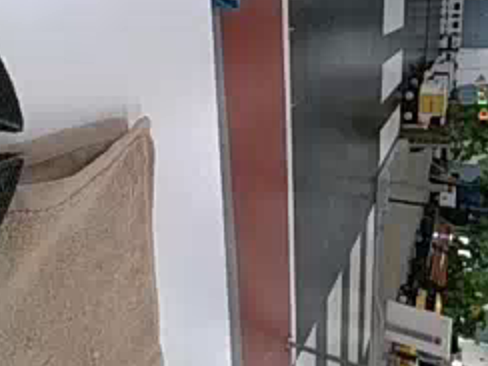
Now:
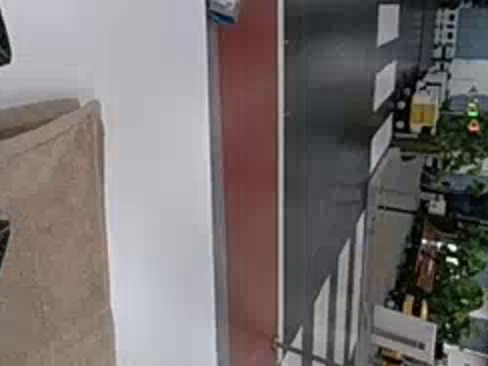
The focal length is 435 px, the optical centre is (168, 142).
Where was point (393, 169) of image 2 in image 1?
[400, 161]
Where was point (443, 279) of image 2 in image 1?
[455, 272]
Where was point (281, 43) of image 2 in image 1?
[286, 30]
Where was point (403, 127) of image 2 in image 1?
[411, 117]
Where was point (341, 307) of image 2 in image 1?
[353, 303]
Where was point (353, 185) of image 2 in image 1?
[361, 178]
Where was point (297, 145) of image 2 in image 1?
[305, 136]
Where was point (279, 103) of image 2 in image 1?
[285, 93]
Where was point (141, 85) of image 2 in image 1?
[124, 22]
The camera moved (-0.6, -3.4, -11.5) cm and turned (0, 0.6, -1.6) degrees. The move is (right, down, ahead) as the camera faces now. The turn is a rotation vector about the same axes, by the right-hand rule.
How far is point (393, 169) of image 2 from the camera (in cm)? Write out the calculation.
Match in image 1: (400, 161)
Lens distortion: small
With the camera's turn undone = (400, 161) rotated by (0, -0.6, 1.6) degrees = (394, 167)
Parallax in y = 167 - 169 = -2 px, too small to triangulate
Depth by eye ≈ 776.6 cm
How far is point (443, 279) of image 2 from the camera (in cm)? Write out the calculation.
Match in image 1: (455, 272)
Lens distortion: small
With the camera's turn undone = (455, 272) rotated by (0, -0.6, 1.6) degrees = (445, 279)
Parallax in x = 445 - 443 = 2 px, too small to triangulate
Depth by eye ≈ 1006.2 cm
